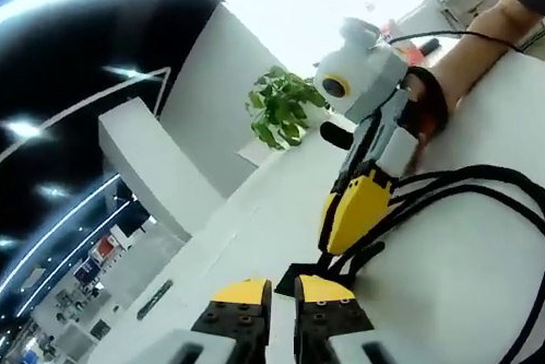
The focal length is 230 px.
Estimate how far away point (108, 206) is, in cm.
453.0
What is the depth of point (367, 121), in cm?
20.3
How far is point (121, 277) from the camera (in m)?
0.733
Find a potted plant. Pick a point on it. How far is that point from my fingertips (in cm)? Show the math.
Where the fingertips would meet: pixel (279, 254), depth ≈ 12.4 cm
Potted plant: pixel (284, 102), depth ≈ 84.7 cm
Ahead = object depth − fingertip depth = 84.7 − 12.4 = 72.3 cm
Right of the fingertips ≈ 0.3 cm
Down from the fingertips ≈ -29.0 cm
Straight-line distance = √(ahead² + right² + down²) = √(72.3² + 0.3² + (-29.0)²) = 77.9 cm
